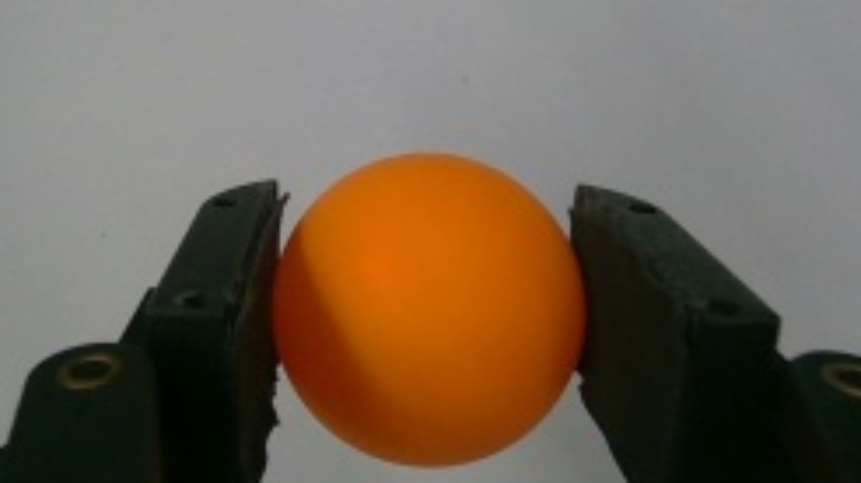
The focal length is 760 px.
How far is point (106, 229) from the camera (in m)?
0.244
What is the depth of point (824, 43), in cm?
23.9
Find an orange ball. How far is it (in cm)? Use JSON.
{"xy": [428, 306], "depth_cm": 8.2}
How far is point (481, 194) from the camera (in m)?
0.090
